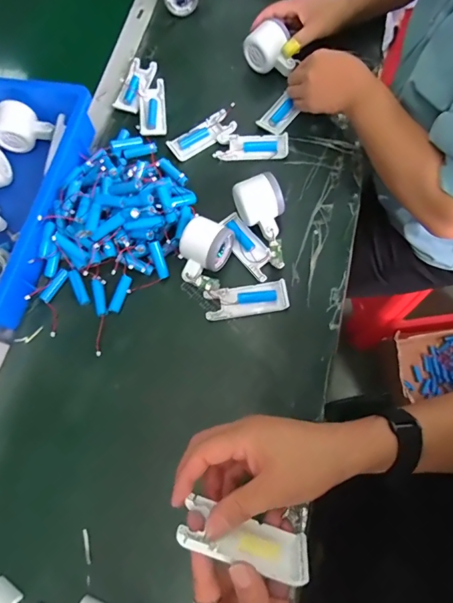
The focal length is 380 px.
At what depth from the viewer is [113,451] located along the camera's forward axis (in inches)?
18.41

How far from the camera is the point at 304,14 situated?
591 mm

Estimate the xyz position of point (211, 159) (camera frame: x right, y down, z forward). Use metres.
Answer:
(-0.022, -0.212, 0.573)

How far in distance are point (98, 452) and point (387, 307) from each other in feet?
2.882

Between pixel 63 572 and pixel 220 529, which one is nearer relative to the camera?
pixel 220 529

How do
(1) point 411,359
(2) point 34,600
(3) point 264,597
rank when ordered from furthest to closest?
(1) point 411,359 → (2) point 34,600 → (3) point 264,597

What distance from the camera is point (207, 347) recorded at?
1.618 ft

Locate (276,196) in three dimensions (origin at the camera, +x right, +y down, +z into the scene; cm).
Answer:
(6.4, -13.5, 49.5)

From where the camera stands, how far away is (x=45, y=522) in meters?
0.429

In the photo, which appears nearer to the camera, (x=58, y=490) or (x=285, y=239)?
(x=58, y=490)

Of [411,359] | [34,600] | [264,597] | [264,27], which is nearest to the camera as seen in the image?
[264,597]

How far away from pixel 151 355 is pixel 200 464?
209mm

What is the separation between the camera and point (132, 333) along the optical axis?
0.502 m

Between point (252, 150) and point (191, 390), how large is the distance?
358mm

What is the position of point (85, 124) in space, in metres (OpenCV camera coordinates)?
(-0.208, -0.262, 0.568)

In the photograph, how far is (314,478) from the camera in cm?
30.2

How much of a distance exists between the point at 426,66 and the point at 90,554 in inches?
27.24

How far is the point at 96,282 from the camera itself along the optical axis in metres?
0.516

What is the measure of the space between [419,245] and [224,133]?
0.378 metres

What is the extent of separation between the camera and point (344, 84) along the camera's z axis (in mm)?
495

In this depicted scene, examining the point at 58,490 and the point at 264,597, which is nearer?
the point at 264,597

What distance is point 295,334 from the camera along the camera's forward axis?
480 mm

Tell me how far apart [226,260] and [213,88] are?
310 mm
